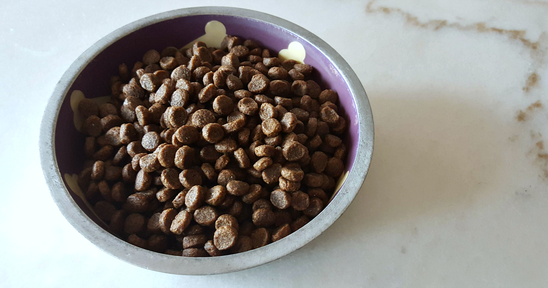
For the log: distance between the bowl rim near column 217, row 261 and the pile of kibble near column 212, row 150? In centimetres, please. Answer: Straight line: 6 centimetres.
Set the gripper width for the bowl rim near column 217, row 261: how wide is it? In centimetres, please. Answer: 15 centimetres, roughly.
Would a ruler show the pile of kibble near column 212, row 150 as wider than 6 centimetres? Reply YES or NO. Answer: YES
